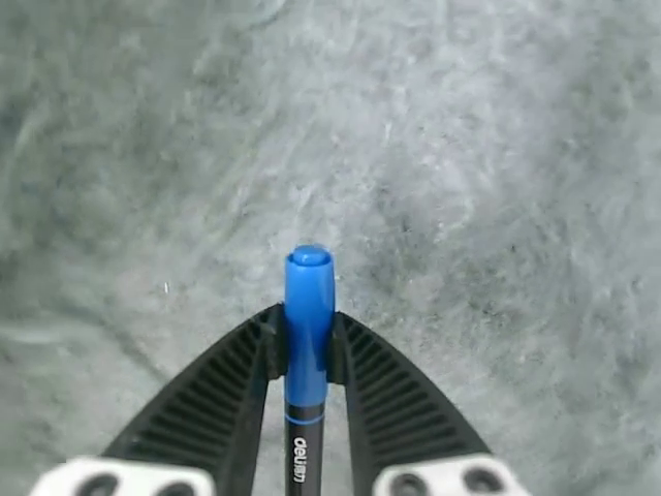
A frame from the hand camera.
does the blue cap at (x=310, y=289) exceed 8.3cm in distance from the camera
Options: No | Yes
Yes
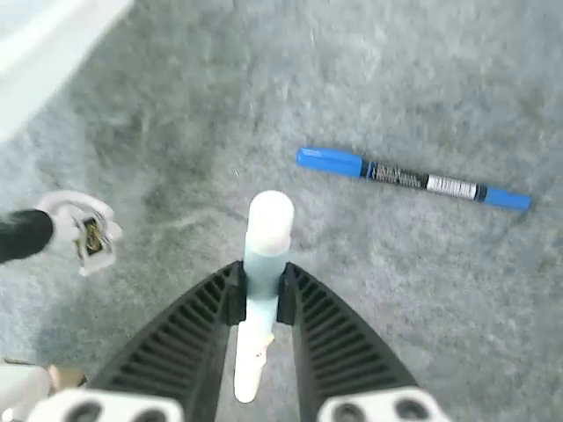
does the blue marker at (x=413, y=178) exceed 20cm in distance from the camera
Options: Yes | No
Yes
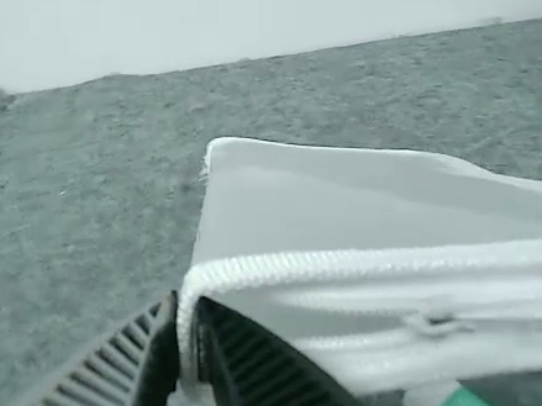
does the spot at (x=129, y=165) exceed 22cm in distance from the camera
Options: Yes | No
Yes
